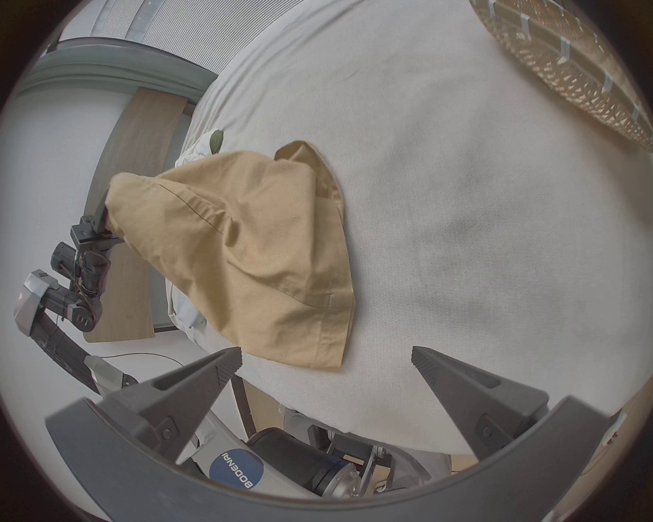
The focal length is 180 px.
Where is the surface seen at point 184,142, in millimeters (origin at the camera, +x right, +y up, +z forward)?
(-804, 679, 713)

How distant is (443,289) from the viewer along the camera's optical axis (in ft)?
0.38

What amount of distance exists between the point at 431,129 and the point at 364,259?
5.22 inches

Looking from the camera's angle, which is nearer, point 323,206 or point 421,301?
point 421,301

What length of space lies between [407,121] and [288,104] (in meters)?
0.21

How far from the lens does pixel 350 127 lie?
16.4 cm

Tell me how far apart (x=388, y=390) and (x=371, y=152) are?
22.5 centimetres

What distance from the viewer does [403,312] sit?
133 mm

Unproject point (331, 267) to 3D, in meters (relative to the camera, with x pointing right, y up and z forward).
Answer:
(0.005, -0.005, 0.138)

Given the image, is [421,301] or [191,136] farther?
[191,136]

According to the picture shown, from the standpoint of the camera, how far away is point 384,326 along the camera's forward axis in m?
0.14

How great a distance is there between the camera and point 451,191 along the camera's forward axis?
0.367 feet

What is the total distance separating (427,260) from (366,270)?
5.2 centimetres

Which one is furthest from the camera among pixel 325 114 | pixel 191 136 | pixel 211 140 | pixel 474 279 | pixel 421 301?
pixel 191 136

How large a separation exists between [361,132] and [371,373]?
0.24m

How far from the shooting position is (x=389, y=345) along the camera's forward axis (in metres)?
0.14

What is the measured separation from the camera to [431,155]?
11.9cm

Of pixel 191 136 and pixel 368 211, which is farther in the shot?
pixel 191 136

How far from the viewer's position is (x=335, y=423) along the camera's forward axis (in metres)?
0.17

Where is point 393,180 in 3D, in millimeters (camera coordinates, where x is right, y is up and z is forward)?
(59, 70, 140)

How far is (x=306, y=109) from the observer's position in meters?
0.20

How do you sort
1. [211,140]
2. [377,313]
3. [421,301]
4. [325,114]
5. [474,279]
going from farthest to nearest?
[211,140] > [325,114] > [377,313] > [421,301] > [474,279]

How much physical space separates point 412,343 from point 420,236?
0.09 meters
